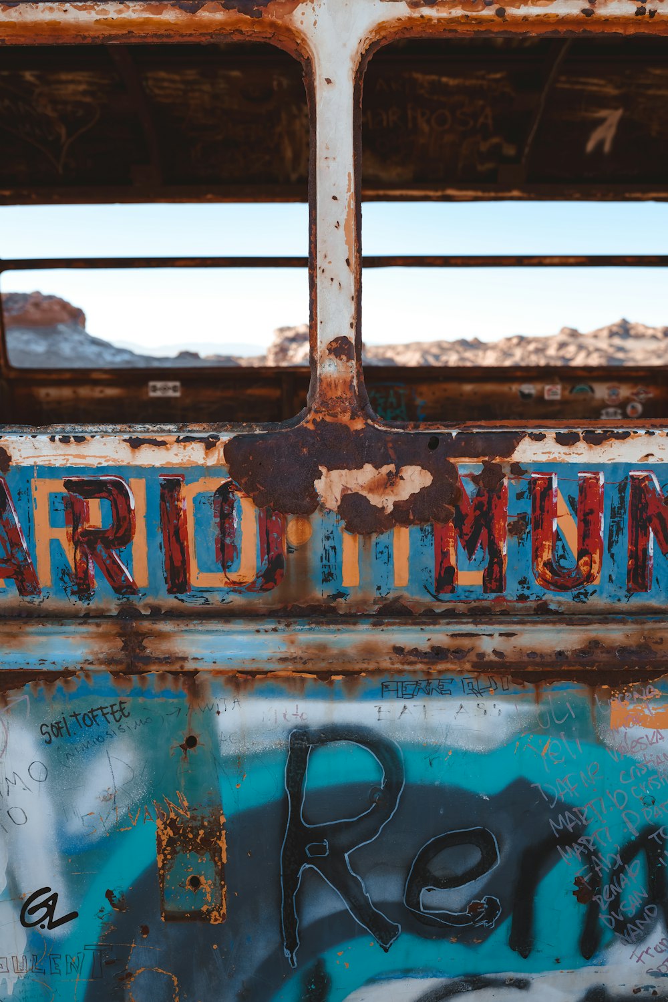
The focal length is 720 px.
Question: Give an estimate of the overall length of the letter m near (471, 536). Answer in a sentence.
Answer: The actual length of the letter m near (471, 536) is close to 16.6 centimeters.

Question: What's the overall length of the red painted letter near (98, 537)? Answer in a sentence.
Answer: At its longest, the red painted letter near (98, 537) measures roughly 16.0 centimeters.

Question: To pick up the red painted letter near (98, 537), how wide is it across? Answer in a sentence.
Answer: In reality, the red painted letter near (98, 537) is 8.3 centimeters wide.

